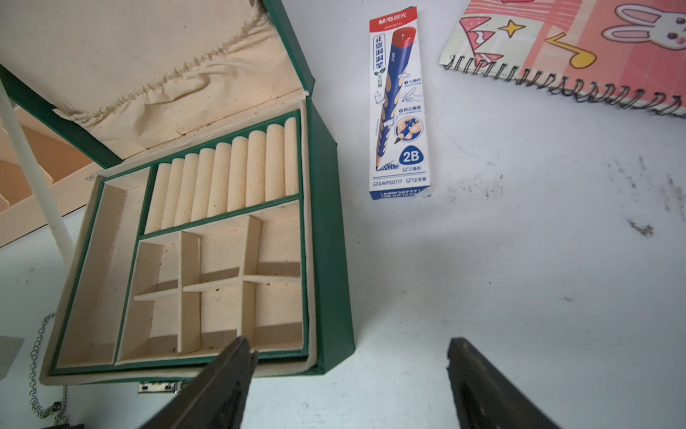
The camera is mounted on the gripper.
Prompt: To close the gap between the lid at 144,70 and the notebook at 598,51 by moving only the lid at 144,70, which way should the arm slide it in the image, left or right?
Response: Right

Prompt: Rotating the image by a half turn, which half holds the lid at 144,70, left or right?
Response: Right

